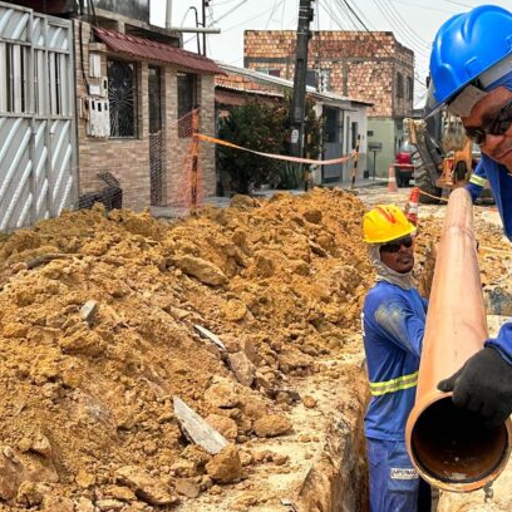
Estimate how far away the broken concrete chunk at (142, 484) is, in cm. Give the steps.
Edges: (116, 471), (177, 501)
Physical span: about 30.0 cm
Span in pixels = sqrt((177 - 116)^2 + (501 - 471)^2) = 68 px
Focal length: about 1090 px
Distance from the camera = focal length * physical span / span in pixels = 1090 * 30.0 / 68 = 480.9 cm
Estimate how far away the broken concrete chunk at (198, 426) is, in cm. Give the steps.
Edges: (172, 400), (226, 448)
Physical span: about 36.4 cm
Span in pixels = sqrt((226 - 172)^2 + (448 - 400)^2) = 72 px
Distance from the camera = focal length * physical span / span in pixels = 1090 * 36.4 / 72 = 551.1 cm
